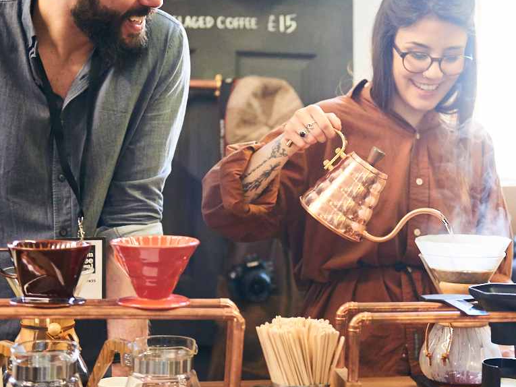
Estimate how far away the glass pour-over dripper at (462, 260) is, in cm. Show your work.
Edge pixels: (415, 243), (511, 243)
Real size ≈ 19.0 cm
Size in pixels = 511 - 415 = 96 px
Focal length ≈ 860 px
Distance from the camera = focal length · real size / size in pixels = 860 · 19.0 / 96 = 170.2 cm
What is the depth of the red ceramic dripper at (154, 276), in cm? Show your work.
Edge pixels: (110, 244), (199, 244)
Real size ≈ 14.4 cm
Size in pixels = 199 - 110 = 89 px
Distance from the camera = focal length · real size / size in pixels = 860 · 14.4 / 89 = 139.1 cm
